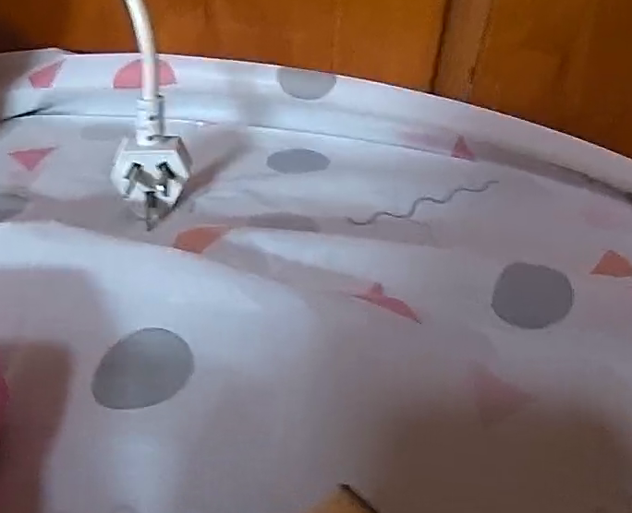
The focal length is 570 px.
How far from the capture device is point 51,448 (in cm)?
13.3

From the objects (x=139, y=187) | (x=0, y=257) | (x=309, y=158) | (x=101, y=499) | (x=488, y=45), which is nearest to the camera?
(x=101, y=499)

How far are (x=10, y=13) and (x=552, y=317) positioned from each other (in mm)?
373

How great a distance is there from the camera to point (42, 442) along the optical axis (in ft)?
0.440

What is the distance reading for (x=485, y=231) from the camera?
0.809ft

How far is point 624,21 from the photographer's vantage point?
0.283m

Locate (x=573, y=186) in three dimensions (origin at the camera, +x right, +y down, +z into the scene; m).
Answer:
(0.145, -0.047, 0.303)

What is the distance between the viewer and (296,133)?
30.7 centimetres

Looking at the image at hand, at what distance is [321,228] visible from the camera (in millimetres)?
230

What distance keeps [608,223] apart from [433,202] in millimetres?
104

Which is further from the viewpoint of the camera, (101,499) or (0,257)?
(0,257)

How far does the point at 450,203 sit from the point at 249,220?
0.095 metres

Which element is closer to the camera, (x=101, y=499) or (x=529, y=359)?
(x=101, y=499)

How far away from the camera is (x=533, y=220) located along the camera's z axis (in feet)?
0.861

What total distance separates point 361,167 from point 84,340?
16.8 centimetres

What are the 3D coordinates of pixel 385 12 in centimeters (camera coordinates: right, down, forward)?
(4.0, -14.7, 31.2)

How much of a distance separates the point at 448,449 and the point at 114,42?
0.318 meters

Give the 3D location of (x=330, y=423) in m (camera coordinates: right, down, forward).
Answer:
(0.004, 0.045, 0.149)

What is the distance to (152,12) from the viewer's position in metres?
0.326

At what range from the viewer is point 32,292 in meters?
0.174

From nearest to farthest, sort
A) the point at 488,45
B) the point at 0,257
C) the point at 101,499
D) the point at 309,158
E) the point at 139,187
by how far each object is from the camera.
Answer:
1. the point at 101,499
2. the point at 0,257
3. the point at 139,187
4. the point at 309,158
5. the point at 488,45

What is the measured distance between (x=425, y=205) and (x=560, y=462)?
13.6 centimetres

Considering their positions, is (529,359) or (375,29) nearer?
(529,359)
